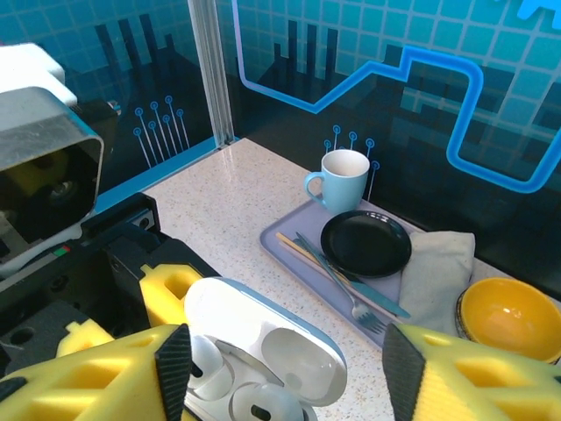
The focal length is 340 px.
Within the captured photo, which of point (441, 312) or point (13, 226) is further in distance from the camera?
point (441, 312)

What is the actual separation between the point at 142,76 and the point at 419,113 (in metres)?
0.541

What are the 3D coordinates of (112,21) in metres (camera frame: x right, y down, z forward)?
(-0.305, -0.348, 0.613)

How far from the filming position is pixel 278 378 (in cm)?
11.1

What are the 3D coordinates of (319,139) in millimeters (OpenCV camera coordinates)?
(77, -152, 697)

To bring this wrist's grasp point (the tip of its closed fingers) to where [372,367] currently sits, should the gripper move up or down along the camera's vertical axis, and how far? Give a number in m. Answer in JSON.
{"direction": "down", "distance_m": 0.166}

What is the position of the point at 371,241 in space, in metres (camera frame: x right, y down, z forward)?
(0.153, 0.047, 0.588)

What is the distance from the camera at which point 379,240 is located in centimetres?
58.8

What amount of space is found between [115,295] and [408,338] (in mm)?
126

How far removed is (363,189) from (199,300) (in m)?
0.535

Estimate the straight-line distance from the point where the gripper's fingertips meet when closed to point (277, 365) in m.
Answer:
0.024

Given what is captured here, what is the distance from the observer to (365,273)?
0.535 m

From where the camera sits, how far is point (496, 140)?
466mm

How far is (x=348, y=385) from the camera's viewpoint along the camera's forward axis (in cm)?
43.2

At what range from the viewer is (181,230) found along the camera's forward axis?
64.3 cm

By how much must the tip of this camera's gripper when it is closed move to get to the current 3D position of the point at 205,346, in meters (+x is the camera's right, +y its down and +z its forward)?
(-0.026, 0.009, 0.019)

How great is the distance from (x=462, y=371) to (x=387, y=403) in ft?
1.348

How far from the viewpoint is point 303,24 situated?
585 millimetres

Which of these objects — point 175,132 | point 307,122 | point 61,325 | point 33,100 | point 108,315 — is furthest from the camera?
point 175,132

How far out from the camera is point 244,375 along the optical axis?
111mm

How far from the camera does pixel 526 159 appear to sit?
0.451 meters

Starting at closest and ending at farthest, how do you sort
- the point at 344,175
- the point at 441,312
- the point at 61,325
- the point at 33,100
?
1. the point at 33,100
2. the point at 61,325
3. the point at 441,312
4. the point at 344,175

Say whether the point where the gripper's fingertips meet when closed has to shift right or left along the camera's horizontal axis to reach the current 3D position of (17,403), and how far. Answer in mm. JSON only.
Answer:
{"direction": "left", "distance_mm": 45}

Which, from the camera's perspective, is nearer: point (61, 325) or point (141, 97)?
point (61, 325)

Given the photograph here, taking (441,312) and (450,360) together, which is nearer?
(450,360)

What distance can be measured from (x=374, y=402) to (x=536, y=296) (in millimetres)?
240

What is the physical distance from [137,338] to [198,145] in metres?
0.852
